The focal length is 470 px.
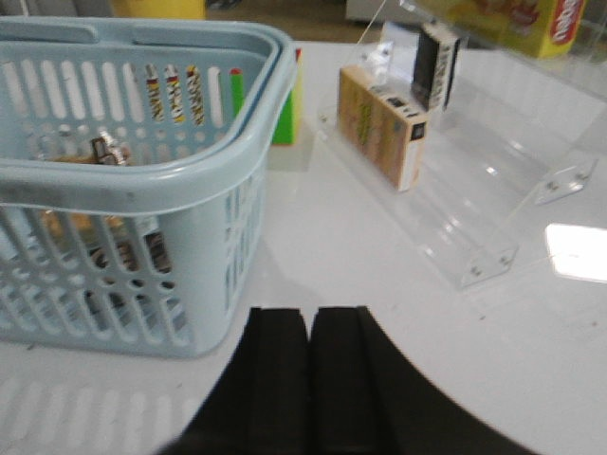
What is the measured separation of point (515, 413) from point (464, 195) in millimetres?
251

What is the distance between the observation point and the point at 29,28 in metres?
0.40

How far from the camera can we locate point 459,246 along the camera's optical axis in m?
0.45

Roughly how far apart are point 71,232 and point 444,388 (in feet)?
0.88

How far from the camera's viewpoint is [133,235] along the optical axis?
0.26 metres

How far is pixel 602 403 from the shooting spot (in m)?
0.33

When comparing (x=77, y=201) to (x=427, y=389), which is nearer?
(x=427, y=389)

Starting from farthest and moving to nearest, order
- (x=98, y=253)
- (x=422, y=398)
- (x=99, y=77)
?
(x=99, y=77) → (x=98, y=253) → (x=422, y=398)

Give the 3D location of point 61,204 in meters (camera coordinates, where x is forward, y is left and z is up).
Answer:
(0.222, 0.113, 0.006)

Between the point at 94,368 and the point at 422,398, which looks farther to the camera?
the point at 94,368

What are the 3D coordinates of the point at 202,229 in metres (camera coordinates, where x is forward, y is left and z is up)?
(0.262, 0.055, -0.008)

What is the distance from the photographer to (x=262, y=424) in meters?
0.07

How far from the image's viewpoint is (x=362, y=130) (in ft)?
1.80

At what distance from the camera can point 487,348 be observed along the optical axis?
1.191ft

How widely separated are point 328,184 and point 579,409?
314mm

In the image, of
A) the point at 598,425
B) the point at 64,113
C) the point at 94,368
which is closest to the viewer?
the point at 598,425

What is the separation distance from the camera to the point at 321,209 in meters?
0.50

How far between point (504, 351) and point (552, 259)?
0.415 feet

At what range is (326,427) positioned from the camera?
0.08 meters

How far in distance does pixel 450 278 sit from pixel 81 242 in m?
0.30

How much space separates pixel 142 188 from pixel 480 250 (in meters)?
0.30

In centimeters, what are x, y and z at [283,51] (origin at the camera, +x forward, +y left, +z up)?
(34.3, 1.3, 12.1)

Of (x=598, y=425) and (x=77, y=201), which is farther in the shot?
(x=598, y=425)
